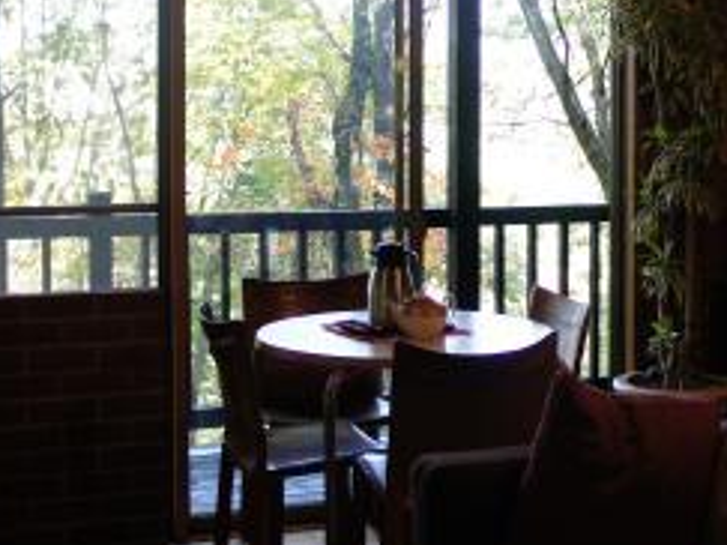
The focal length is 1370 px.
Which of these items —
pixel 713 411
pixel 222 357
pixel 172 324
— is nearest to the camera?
pixel 713 411

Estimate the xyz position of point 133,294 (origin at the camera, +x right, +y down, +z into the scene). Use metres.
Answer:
(-0.73, 0.07, 4.52)

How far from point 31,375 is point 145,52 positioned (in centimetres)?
109

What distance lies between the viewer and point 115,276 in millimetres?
4618

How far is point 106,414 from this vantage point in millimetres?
4532

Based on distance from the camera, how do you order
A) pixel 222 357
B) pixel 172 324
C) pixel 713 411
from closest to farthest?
pixel 713 411 → pixel 222 357 → pixel 172 324

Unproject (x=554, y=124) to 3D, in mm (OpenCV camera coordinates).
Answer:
(726, -562, 5160)

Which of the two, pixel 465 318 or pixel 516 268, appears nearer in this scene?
pixel 465 318

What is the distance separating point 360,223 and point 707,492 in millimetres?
2336

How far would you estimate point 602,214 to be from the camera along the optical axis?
5.26m

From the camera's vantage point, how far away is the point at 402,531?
343 cm

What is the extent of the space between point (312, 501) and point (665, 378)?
134 cm

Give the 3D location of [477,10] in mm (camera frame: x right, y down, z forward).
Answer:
(412, -954, 4945)

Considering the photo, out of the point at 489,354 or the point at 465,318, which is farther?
the point at 465,318

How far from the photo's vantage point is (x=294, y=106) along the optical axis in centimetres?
482

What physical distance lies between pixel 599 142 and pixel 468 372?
2.24 metres

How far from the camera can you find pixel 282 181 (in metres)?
4.85

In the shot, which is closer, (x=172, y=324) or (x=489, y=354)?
(x=489, y=354)

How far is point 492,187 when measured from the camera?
507cm

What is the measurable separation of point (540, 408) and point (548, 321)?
0.87 metres

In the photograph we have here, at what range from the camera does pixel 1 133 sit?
14.8 feet

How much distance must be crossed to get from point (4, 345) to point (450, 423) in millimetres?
1753

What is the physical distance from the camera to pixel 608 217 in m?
5.25
